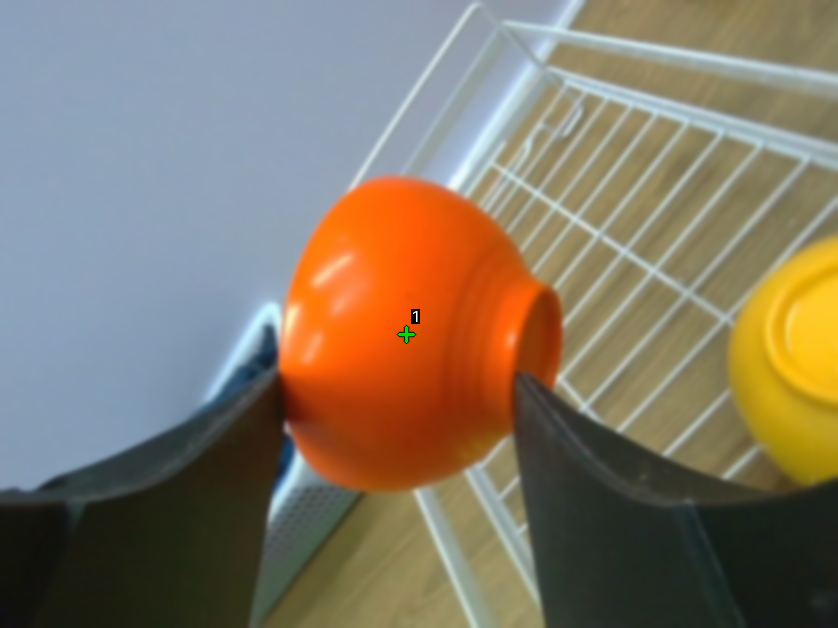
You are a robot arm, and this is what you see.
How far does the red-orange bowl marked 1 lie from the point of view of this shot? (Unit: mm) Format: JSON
{"result_mm": 134}
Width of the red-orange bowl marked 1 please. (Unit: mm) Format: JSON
{"result_mm": 82}
